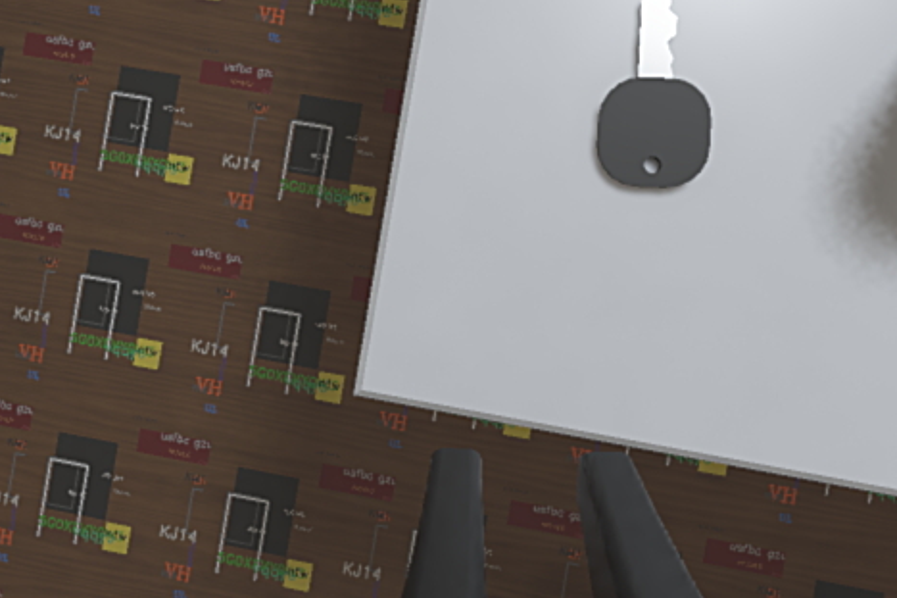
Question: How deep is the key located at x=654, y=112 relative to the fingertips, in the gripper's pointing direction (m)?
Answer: About 0.096 meters, forward only.

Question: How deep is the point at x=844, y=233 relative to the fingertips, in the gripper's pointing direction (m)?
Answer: About 0.086 meters, forward only.

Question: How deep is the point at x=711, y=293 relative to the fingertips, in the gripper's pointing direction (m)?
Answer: About 0.081 meters, forward only.

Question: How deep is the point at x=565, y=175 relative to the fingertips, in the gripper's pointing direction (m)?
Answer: About 0.094 meters, forward only.

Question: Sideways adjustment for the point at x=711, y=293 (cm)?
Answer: Should be 5.1 centimeters to the right.

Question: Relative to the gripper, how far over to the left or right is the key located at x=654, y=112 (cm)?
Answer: Just about 3.6 centimeters to the right.

